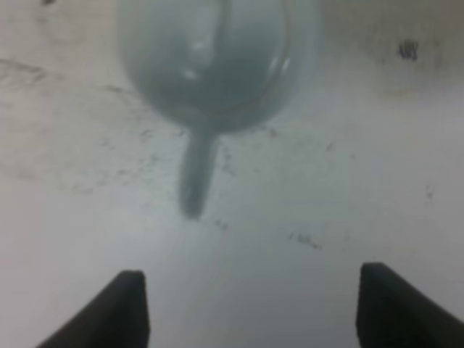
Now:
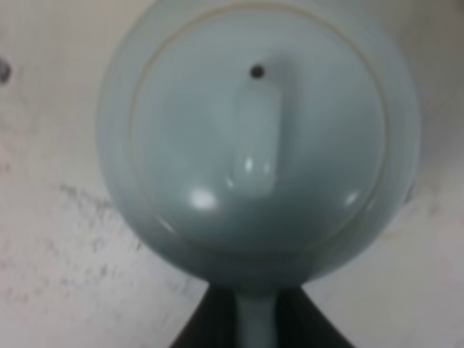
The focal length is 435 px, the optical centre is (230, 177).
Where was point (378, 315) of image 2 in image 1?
[396, 168]
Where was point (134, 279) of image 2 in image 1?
[180, 163]
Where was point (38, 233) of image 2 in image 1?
[95, 132]
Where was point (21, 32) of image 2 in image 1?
out of view
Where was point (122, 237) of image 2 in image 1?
[165, 126]
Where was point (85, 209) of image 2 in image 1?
[131, 105]
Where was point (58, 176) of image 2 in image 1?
[104, 78]
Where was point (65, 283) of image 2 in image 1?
[124, 174]
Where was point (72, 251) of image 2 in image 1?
[126, 145]
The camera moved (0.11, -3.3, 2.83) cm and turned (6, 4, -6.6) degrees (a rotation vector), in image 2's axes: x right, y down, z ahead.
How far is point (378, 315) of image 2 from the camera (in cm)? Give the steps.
In image 1: (396, 168)
Lens distortion: small
With the camera's turn undone = (396, 168) rotated by (-6, -4, 6.6) degrees = (360, 230)
Shift in y = 230 - 315 = -85 px
Pixels from centre = 230 - 177 = 53 px
Depth = (focal length * move down - pixels from centre * move ahead) / shift = (435 * (-3.3) - 53 * 2.83) / (-85) = (-1435.5 - 149.99) / (-85) = -1585.49 / (-85) = 18.7 cm
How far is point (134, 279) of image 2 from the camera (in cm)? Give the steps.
In image 1: (180, 163)
Lens distortion: small
With the camera's turn undone = (180, 163) rotated by (-6, -4, 6.6) degrees = (148, 201)
Shift in y = 201 - 279 = -78 px
Pixels from centre = 201 - 177 = 24 px
Depth = (focal length * move down - pixels from centre * move ahead) / shift = (435 * (-3.3) - 24 * 2.83) / (-78) = (-1435.5 - 67.92) / (-78) = -1503.42 / (-78) = 19.3 cm
